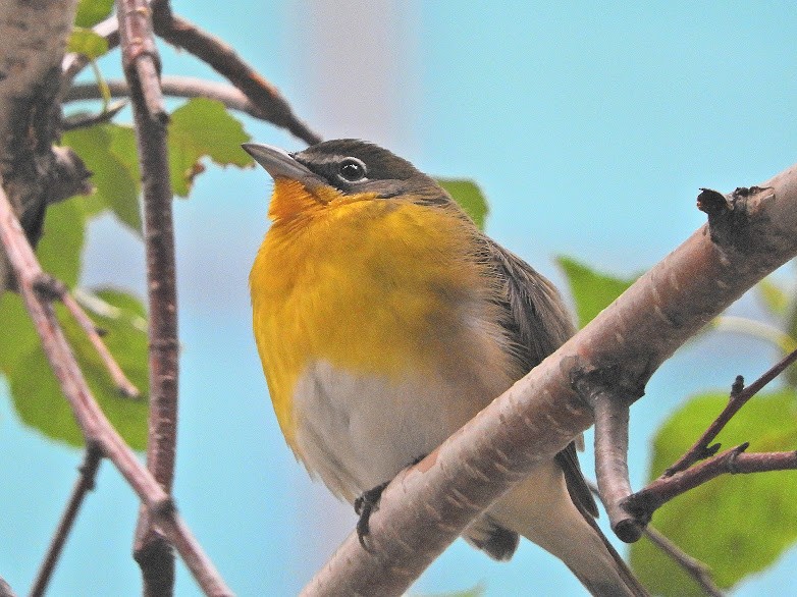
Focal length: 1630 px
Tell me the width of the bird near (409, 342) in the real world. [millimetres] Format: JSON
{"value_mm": 69}

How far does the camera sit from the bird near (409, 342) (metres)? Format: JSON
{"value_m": 0.360}

